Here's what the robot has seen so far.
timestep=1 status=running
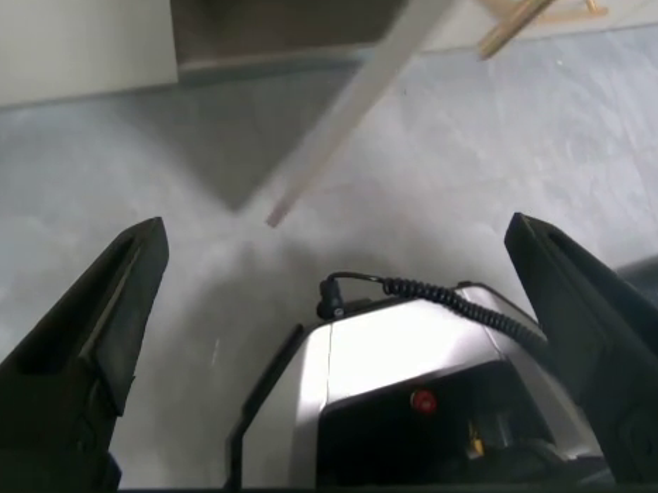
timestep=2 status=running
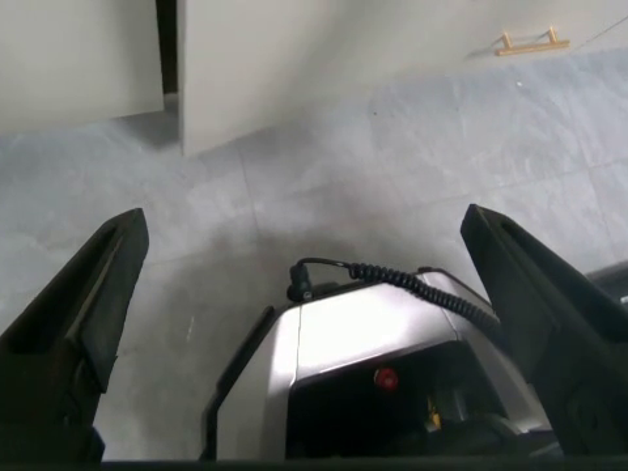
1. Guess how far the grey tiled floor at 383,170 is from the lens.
about 87.6 cm
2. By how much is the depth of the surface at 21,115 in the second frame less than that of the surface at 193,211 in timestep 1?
21.7 cm
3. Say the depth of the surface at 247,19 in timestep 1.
about 68.0 cm
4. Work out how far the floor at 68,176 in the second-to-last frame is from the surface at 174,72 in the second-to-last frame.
about 24.3 cm
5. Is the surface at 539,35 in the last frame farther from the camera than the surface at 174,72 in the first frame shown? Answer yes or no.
yes
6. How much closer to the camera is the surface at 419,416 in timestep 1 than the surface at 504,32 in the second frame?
19.4 cm
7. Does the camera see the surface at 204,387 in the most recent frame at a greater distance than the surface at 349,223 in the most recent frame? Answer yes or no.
no
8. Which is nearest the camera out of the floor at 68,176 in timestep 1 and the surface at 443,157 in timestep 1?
the floor at 68,176 in timestep 1
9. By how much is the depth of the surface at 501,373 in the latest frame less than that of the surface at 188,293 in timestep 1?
12.4 cm
